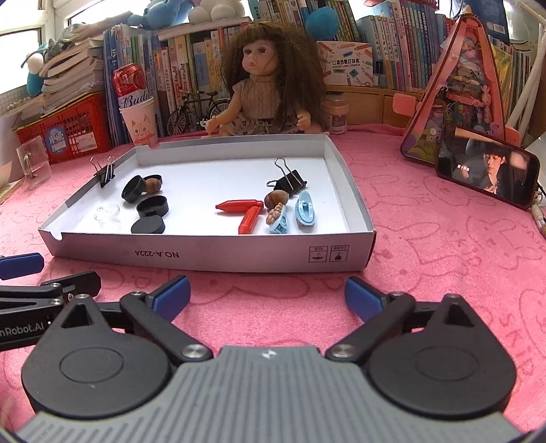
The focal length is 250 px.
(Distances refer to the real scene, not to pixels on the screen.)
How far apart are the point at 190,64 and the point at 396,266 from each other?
0.558 meters

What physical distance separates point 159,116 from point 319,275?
531mm

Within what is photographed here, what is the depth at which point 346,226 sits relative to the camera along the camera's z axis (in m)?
0.219

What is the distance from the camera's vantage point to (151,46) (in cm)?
43.3

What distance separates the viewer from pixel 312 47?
0.369m

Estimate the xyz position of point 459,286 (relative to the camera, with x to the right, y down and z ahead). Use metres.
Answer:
(0.145, 0.053, 0.150)

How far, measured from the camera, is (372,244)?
0.524 feet

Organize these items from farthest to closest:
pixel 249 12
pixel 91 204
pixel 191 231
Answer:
pixel 249 12
pixel 91 204
pixel 191 231

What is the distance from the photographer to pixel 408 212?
235mm

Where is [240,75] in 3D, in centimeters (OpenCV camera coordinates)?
(-5.5, -26.4, 42.0)

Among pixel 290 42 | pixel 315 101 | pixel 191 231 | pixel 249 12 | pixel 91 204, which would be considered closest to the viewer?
pixel 191 231

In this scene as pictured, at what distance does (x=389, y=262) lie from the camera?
0.592 ft

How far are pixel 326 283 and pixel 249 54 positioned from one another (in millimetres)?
392

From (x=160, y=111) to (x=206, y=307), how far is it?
20.50 inches

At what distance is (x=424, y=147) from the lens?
0.325 meters

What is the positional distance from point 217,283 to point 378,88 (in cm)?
50.4

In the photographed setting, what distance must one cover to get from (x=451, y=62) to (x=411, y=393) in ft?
1.273

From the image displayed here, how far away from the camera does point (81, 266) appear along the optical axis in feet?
0.607

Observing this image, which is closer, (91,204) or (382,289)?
(382,289)

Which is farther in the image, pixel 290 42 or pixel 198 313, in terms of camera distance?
pixel 290 42

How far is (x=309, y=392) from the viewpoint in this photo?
42 mm

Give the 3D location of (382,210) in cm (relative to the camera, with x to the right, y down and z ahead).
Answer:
(11.5, -0.7, 24.2)

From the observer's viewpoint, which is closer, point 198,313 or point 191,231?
point 198,313
